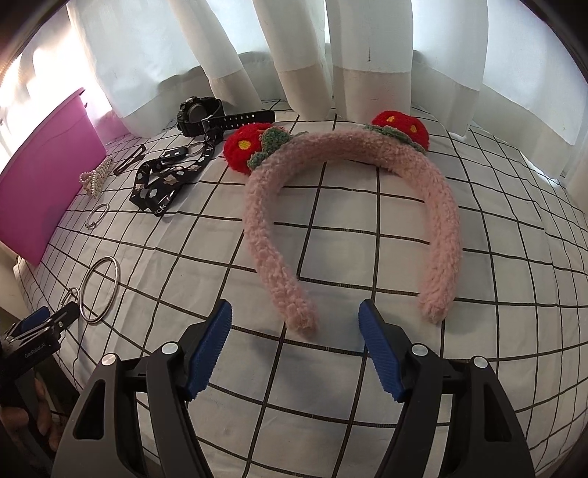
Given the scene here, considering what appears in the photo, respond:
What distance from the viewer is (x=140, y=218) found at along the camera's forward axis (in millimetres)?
192

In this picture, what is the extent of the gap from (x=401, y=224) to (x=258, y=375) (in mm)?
134

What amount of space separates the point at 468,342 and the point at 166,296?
0.665 ft

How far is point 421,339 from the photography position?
10.6 cm

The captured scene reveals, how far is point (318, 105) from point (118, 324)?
29.4 centimetres

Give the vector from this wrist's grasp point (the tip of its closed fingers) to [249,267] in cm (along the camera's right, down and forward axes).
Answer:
(-3.1, -2.6, 1.7)

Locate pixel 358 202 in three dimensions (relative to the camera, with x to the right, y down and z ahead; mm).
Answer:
(47, -36, 160)

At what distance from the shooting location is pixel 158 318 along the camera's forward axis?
13.3 centimetres

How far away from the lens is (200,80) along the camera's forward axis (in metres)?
0.274

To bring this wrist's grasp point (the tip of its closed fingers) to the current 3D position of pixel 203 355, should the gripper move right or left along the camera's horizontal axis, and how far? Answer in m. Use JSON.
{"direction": "left", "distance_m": 0.036}

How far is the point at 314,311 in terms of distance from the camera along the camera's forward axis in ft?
0.346

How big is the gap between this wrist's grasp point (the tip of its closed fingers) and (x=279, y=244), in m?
0.048

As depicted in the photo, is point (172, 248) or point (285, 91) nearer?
point (172, 248)

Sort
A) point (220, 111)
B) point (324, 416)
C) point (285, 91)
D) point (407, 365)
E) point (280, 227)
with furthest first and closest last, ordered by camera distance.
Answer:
point (220, 111) → point (285, 91) → point (280, 227) → point (324, 416) → point (407, 365)

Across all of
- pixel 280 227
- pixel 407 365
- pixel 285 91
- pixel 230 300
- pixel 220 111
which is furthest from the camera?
pixel 220 111

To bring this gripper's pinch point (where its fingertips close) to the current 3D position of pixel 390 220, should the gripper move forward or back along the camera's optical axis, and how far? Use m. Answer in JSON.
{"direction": "forward", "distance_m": 0.019}

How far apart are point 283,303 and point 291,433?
7.3 cm

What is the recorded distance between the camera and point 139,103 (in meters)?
0.256

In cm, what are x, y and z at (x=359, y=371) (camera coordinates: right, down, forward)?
(3.4, 6.4, 10.3)

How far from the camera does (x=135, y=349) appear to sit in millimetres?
123

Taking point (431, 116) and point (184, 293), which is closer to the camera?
point (184, 293)

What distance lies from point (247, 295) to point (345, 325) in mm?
62

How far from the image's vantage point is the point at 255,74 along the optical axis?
26.1cm

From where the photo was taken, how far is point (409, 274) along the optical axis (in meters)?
0.127

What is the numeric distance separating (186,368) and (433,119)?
0.338m

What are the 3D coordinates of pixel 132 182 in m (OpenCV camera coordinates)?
(-0.221, -0.092, 0.237)

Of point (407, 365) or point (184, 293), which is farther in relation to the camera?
point (184, 293)
